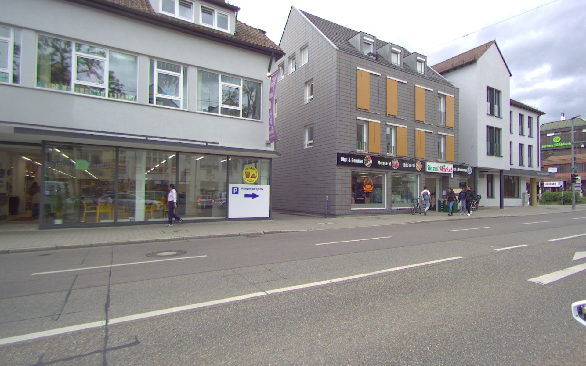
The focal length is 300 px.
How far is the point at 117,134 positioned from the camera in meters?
10.8

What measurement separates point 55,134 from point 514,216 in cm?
2162

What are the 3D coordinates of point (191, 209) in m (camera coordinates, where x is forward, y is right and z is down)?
(16.87, -5.83, 1.30)

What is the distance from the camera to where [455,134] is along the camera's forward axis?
22.5 meters

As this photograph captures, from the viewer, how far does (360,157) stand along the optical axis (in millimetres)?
17378

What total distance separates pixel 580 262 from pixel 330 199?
11411mm

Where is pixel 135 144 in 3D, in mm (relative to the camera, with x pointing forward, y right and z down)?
(11827, -6268, -1536)

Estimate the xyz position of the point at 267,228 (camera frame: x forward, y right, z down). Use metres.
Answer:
(10.90, -1.01, 1.52)

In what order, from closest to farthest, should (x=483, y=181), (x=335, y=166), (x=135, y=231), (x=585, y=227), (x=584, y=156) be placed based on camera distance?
(x=135, y=231)
(x=585, y=227)
(x=335, y=166)
(x=483, y=181)
(x=584, y=156)

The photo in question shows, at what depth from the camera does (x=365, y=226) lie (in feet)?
39.1

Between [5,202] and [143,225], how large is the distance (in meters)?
8.69

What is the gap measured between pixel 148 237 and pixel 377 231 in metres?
7.36

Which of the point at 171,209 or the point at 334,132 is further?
the point at 334,132

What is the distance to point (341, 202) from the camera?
1685 cm

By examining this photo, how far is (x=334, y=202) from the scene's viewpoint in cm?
1660

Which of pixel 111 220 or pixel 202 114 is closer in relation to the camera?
pixel 111 220

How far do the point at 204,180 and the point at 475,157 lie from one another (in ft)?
68.3

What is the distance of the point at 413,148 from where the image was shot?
20.0m

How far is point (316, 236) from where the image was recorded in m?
9.34

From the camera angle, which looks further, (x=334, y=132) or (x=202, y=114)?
(x=334, y=132)

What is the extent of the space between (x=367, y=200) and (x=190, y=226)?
1194cm

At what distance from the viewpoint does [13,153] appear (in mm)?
15898

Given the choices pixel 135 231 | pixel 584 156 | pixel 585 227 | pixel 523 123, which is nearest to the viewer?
pixel 135 231
